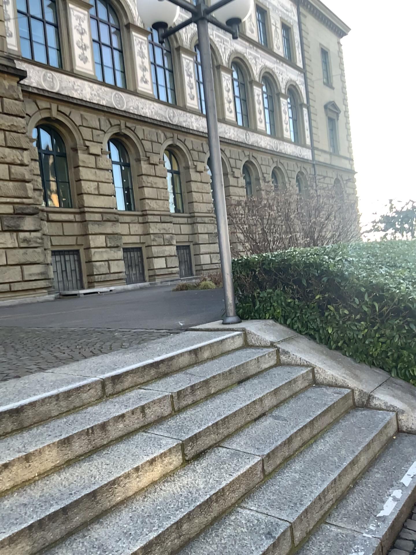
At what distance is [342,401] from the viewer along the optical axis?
3.57 meters

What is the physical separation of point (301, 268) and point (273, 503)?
8.87 feet

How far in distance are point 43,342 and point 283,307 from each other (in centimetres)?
240

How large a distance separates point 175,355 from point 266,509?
5.00 ft

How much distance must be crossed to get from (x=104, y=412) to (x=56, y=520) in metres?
0.75

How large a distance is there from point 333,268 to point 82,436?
289 cm

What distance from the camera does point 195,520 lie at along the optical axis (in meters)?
2.19

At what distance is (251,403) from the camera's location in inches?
127

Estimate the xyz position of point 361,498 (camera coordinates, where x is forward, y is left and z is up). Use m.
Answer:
(2.62, -0.87, -1.28)

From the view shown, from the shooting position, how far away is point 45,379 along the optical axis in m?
3.04

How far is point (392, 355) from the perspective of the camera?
4.11m

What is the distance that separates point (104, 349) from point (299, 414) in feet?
5.82

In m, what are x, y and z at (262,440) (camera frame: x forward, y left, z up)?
(2.86, -0.34, -1.04)

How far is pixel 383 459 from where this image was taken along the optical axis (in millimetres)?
3061

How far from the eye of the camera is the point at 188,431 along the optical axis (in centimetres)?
274

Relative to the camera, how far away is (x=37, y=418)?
2.60 m

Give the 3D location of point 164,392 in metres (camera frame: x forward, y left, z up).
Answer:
(3.10, 0.28, -0.81)

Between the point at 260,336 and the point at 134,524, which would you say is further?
the point at 260,336

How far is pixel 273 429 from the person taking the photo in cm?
300
